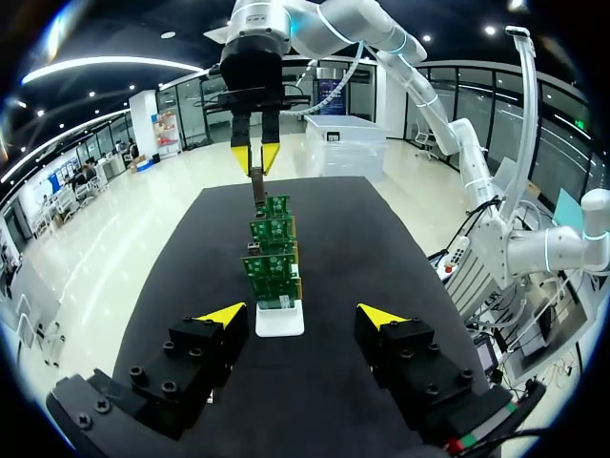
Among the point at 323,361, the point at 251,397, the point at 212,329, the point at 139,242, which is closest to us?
the point at 212,329

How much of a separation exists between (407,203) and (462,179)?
5.673 feet

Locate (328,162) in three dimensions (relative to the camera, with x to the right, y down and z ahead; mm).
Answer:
(253, -828, 2285)

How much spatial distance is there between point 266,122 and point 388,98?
5.463 meters

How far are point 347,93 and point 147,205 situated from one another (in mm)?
5150

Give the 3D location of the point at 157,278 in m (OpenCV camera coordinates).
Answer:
(-0.362, 0.111, 0.380)

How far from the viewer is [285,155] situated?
11.584 feet

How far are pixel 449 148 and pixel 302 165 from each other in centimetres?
260.5

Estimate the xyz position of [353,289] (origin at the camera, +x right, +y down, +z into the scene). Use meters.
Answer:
(0.088, 0.110, 0.367)

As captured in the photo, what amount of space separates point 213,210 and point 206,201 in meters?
0.092

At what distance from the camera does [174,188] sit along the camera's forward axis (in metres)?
2.732

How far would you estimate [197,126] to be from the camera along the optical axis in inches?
173.92

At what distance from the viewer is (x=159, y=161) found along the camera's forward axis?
4356 mm

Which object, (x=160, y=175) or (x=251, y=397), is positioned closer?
(x=251, y=397)

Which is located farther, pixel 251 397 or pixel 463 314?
pixel 463 314

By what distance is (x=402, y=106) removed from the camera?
4158mm

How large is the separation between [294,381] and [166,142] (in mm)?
6150

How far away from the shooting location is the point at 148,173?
3.729 m

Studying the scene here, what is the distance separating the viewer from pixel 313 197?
26.42 inches

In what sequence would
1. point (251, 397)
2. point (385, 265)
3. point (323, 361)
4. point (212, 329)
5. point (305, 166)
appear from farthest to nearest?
point (305, 166) → point (385, 265) → point (323, 361) → point (251, 397) → point (212, 329)

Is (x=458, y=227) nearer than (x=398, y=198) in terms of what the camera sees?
Yes

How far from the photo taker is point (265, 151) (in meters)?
0.218

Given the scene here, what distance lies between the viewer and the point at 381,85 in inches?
154.08
